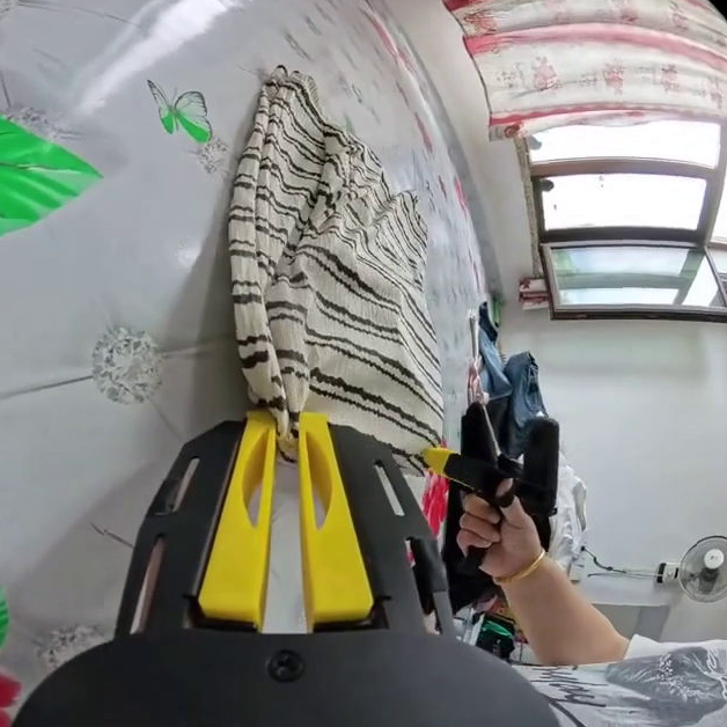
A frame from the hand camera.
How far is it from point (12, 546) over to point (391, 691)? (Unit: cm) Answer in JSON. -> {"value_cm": 14.4}
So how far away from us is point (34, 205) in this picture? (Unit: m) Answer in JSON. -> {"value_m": 0.082}
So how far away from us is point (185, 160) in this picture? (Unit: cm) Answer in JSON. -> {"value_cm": 16.4}
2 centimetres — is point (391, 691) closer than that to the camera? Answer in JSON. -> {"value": false}
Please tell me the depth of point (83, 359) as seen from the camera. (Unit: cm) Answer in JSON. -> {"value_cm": 10.4}
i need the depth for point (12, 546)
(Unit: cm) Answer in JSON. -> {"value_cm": 6.1}
